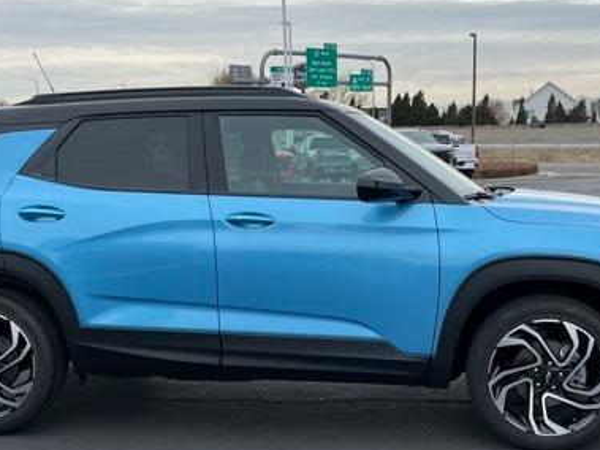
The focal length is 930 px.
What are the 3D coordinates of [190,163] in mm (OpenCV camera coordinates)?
(-554, -309, 4708)

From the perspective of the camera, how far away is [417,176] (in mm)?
4545

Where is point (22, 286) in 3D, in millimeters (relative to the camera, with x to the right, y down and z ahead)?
(-1445, 318, 4821)

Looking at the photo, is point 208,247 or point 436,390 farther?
point 436,390

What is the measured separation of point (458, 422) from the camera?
5.03 meters

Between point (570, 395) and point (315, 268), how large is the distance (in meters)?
1.38

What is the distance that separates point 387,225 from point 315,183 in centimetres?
43

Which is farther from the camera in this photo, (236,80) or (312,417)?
(236,80)

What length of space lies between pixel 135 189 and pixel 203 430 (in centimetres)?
136

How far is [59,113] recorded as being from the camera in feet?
16.1

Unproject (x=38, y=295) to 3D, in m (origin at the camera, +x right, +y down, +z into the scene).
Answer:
(-1.37, 0.37, 4.83)

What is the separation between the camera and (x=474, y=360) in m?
4.48

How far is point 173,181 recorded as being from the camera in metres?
4.70

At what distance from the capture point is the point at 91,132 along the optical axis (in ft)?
15.9

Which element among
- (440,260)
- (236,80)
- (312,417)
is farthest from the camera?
(236,80)

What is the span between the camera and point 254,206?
4549 mm

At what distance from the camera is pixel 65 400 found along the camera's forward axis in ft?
18.3

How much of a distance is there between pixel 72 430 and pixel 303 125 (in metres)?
2.07

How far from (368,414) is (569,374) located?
124cm

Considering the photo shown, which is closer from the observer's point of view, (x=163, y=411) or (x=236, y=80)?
(x=163, y=411)

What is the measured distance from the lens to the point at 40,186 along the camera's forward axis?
476 cm

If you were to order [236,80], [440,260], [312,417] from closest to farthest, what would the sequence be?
[440,260] → [312,417] → [236,80]

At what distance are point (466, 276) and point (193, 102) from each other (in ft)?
5.44
